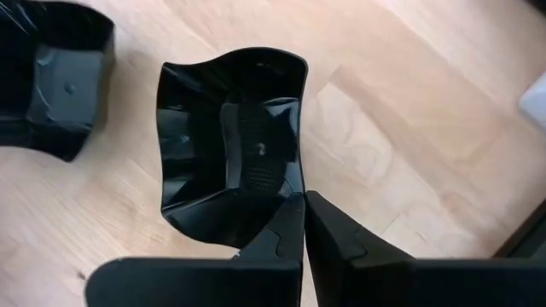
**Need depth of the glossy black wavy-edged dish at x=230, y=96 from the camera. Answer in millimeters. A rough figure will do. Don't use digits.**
one hundred thirty-one millimetres

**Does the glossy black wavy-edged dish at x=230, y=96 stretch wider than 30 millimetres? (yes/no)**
yes

